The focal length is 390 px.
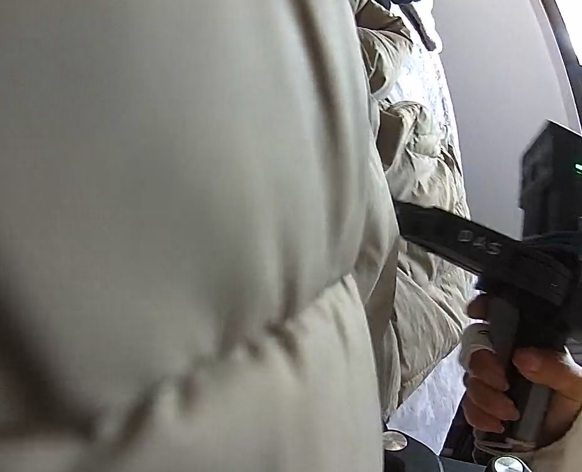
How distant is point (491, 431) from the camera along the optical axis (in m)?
0.205

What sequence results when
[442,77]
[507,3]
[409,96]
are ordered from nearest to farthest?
[409,96] → [442,77] → [507,3]

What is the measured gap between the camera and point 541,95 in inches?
41.00

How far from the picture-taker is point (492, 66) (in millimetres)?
1096

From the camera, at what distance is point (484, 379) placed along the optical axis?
0.673 feet

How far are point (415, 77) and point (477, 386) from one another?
0.461 meters

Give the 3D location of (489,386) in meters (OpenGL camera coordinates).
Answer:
(0.126, -0.091, -0.207)

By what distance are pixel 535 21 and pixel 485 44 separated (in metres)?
0.225

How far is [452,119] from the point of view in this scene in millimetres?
692

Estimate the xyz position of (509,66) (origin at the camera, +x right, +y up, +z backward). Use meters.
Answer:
(0.738, 0.579, -1.067)

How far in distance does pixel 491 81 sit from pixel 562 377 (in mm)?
1222

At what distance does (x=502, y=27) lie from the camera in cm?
103.8

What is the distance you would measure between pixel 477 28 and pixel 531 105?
0.318m

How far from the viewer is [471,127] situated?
1.179 meters

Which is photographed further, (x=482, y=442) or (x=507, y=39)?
(x=507, y=39)

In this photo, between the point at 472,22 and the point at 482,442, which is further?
the point at 472,22

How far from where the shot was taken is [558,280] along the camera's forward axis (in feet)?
0.569

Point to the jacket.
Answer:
(72, 214)
